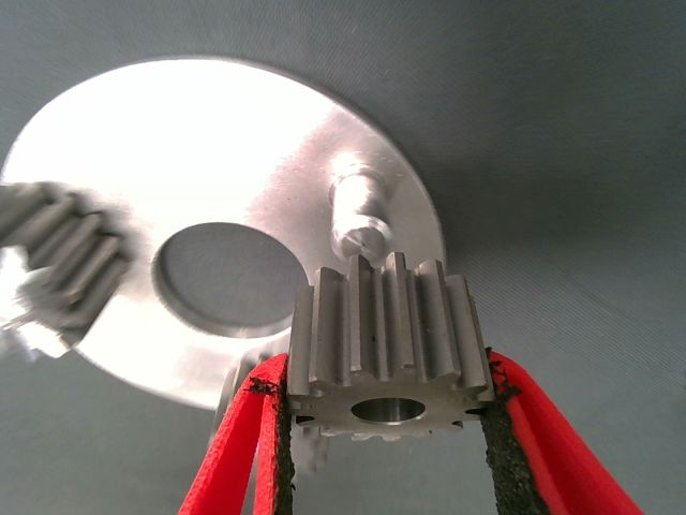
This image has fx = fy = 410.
the small dark-grey gear at pixel (389,364) width across: 4 cm
the small dark-grey gear at pixel (389,364) camera distance: 7 cm
distance camera to the round silver plate: 11 cm
